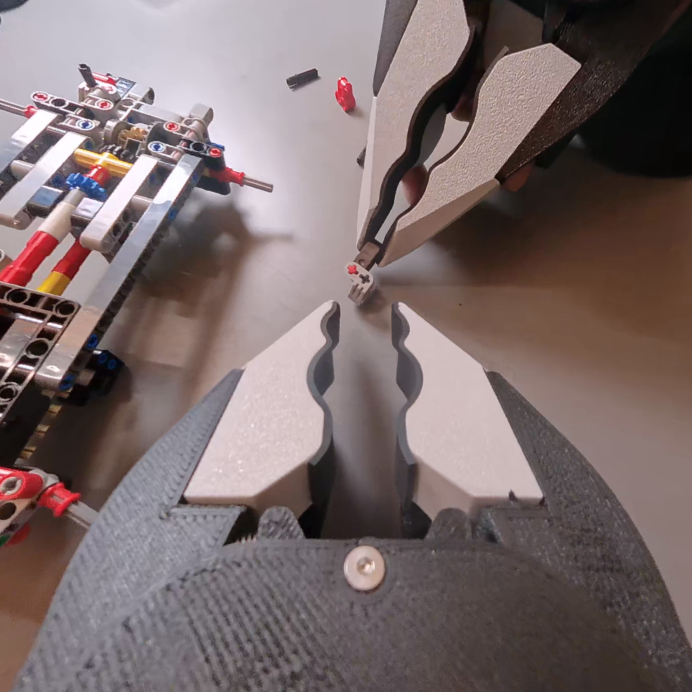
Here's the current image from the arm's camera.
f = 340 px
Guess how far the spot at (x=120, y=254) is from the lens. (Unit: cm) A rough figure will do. approximately 14 cm
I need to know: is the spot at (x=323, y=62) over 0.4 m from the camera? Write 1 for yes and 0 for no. 0
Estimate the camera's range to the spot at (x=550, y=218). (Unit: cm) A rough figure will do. approximately 19 cm
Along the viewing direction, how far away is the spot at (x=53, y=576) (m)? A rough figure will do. approximately 0.14 m
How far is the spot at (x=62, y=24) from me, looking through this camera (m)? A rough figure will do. approximately 0.28 m
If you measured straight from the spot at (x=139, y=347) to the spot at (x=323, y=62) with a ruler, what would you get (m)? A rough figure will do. approximately 0.24 m
